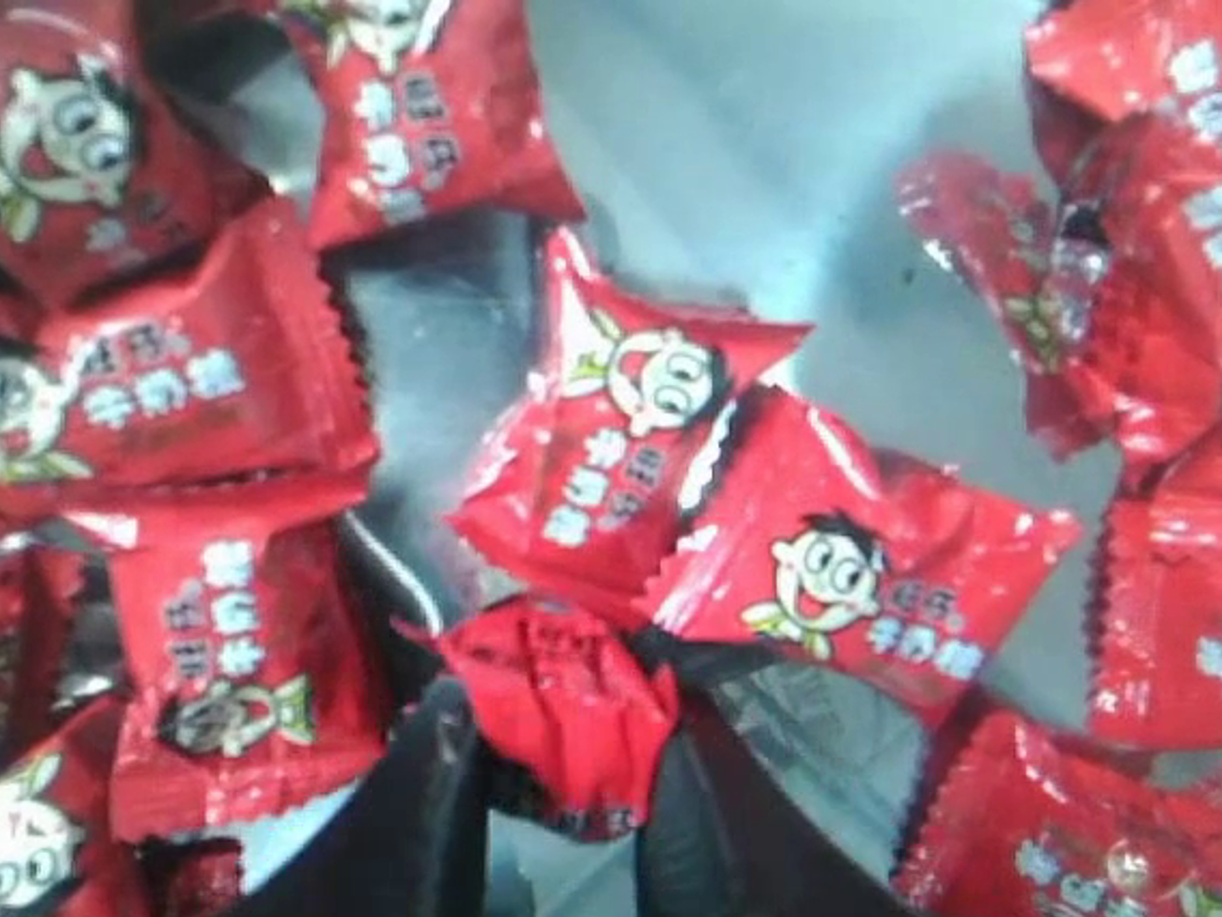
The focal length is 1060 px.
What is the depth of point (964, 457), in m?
0.13
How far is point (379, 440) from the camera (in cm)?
11.8
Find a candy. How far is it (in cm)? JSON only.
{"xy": [571, 500], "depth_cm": 11.2}
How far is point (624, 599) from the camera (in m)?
0.12
